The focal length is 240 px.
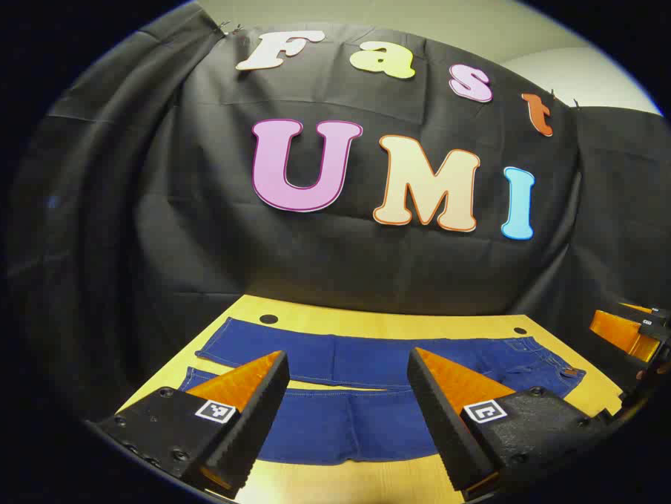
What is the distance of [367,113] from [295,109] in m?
0.206

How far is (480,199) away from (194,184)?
0.862m

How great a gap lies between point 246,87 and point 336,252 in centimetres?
64.1

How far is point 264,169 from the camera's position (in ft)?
1.965

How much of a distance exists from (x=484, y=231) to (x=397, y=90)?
566 mm

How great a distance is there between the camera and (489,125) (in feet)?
1.835

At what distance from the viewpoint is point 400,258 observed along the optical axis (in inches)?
25.90

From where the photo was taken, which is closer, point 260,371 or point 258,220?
point 260,371

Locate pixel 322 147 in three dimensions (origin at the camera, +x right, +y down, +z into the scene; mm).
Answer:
(-38, -322, 587)

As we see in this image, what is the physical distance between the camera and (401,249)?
0.652m

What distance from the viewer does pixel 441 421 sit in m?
0.068

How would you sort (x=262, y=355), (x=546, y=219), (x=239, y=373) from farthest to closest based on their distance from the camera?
(x=546, y=219), (x=262, y=355), (x=239, y=373)

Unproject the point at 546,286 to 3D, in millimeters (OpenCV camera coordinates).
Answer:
(717, 135, 562)

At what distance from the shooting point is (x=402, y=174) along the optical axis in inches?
23.80

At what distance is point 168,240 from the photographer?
60.6cm

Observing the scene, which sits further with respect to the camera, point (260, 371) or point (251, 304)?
point (251, 304)

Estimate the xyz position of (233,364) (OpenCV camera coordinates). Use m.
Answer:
(-0.201, 0.246, 0.383)

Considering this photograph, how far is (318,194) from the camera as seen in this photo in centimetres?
61.3

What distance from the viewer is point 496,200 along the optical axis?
0.608 meters

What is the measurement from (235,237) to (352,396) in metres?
0.552

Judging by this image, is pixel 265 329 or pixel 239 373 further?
pixel 265 329

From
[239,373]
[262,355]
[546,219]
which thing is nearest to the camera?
[239,373]

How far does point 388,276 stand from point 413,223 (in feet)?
0.612
